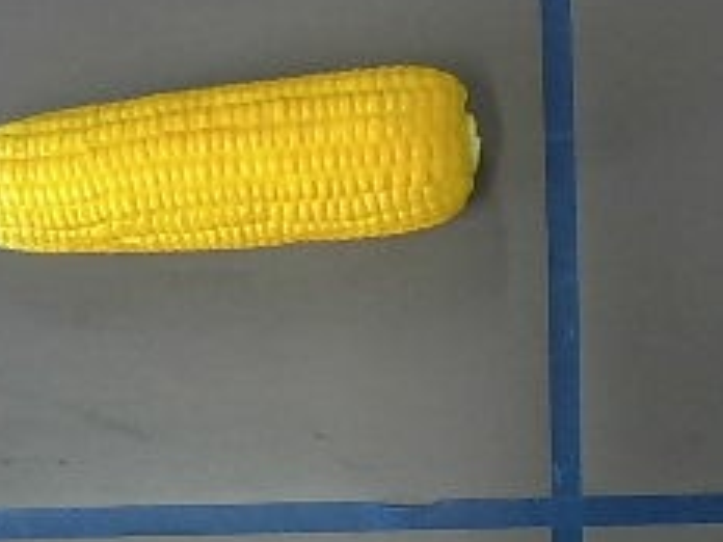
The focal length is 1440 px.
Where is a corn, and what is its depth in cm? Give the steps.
Position in the image: (366, 154)
Opposite edges: (166, 93), (184, 251)
Size in the image = √((184 - 166)² + (251 - 93)²) = 159 px
Actual size ≈ 4.7 cm
Distance = focal length · actual size / size in the image = 1440 · 4.7 / 159 = 42.6 cm
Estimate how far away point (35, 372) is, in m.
0.467
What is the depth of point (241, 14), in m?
0.466
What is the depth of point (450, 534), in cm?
46.7
